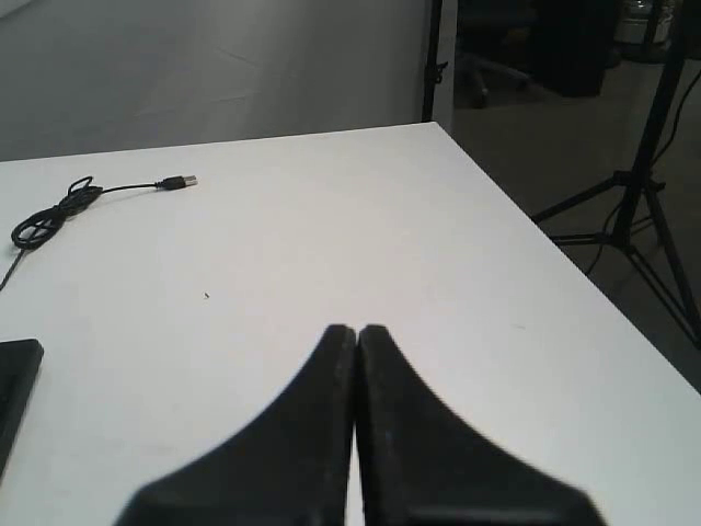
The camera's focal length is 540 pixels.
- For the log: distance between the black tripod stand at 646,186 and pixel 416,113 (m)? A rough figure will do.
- 0.53 meters
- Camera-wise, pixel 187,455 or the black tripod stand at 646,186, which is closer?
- Pixel 187,455
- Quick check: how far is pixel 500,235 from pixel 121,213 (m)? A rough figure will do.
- 0.35 meters
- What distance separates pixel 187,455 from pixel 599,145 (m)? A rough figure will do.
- 2.56 meters
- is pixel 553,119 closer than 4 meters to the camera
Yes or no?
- Yes
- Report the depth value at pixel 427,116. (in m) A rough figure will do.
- 1.15 meters
